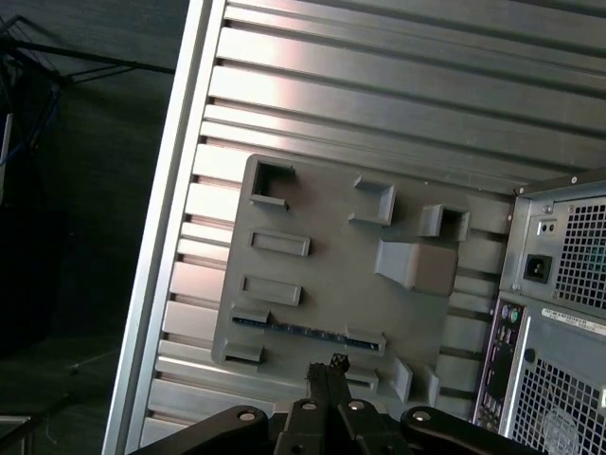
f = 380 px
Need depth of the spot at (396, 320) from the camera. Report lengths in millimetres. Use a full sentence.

The camera sees the spot at (396, 320) at a depth of 361 mm.

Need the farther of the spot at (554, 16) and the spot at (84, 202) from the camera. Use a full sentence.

For the spot at (554, 16) versus the spot at (84, 202), the deeper object is the spot at (84, 202).

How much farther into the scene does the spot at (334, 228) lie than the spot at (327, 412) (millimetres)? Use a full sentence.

From the viewpoint, the spot at (334, 228) is farther than the spot at (327, 412) by approximately 250 mm.

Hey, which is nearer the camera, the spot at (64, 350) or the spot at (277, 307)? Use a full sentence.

The nearer to the camera, of the spot at (64, 350) and the spot at (277, 307), is the spot at (277, 307).

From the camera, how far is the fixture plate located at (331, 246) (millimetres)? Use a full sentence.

In camera coordinates, the fixture plate located at (331, 246) has a depth of 361 mm.

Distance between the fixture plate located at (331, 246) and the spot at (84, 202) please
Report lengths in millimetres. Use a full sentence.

Taking depth into account, the fixture plate located at (331, 246) and the spot at (84, 202) are 1115 mm apart.

